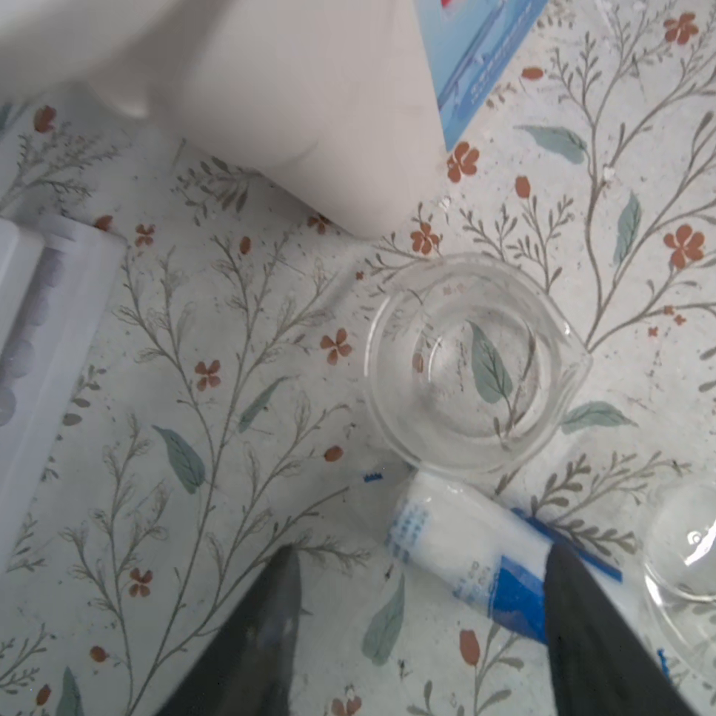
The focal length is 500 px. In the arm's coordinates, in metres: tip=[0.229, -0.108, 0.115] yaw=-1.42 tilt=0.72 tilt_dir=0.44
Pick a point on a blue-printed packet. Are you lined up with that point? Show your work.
Blue-printed packet: at (432, 529)
Going straight down, the gripper lands at: (473, 498)
Gap right in the image ≈ -0.014 m
Gap up in the image ≈ -0.009 m
Image right, in the arm's axes = (cos(yaw), sin(yaw)) = (cos(-1.42), sin(-1.42)) = (0.150, -0.989)
Image up, in the arm's axes = (-sin(yaw), cos(yaw)) = (0.989, 0.150)
Move = gap right × image right + gap up × image up = -0.014 × (0.150, -0.989) + (-0.009) × (0.989, 0.150) = (-0.011, 0.012) m
New position = tip + move = (0.229, -0.108) + (-0.011, 0.012) = (0.218, -0.096) m
Distance to move = √((-0.011)² + 0.012²) = 0.016 m
Lined up (within 0.02 m)? 0.016 < 0.02, so yes
